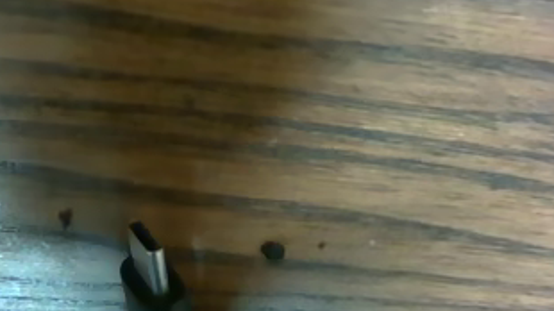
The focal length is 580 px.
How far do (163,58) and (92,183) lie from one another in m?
0.020

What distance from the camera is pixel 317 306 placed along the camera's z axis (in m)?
0.093

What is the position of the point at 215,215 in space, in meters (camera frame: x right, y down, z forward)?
(-0.009, 0.008, 0.081)

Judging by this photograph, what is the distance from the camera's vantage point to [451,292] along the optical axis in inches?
3.79

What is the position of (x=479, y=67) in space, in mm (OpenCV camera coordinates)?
(25, -11, 78)

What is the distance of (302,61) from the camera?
73 mm

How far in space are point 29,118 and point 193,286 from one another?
1.39 inches

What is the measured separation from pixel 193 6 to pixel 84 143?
22 mm

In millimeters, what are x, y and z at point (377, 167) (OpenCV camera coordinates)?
(13, 2, 82)

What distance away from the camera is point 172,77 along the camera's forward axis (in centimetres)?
7.1

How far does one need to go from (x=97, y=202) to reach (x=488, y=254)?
6.0 cm

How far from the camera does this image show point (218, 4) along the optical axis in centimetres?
6.8

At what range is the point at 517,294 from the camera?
0.099m

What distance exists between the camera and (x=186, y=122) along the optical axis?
0.242 ft

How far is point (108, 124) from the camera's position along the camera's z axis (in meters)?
0.072

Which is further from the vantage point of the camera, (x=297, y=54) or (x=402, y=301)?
(x=402, y=301)

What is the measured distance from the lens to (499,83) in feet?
0.262

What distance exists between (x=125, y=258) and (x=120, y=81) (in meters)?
0.027

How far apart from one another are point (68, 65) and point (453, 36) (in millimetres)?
47
